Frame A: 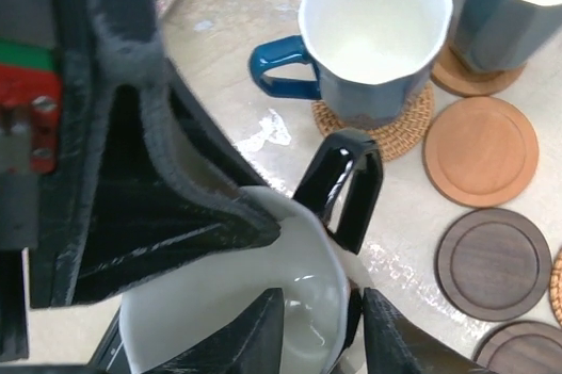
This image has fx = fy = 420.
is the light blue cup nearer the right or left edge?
right
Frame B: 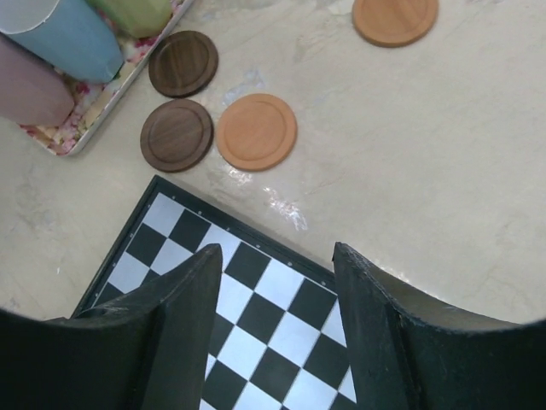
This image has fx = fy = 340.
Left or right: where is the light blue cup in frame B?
left
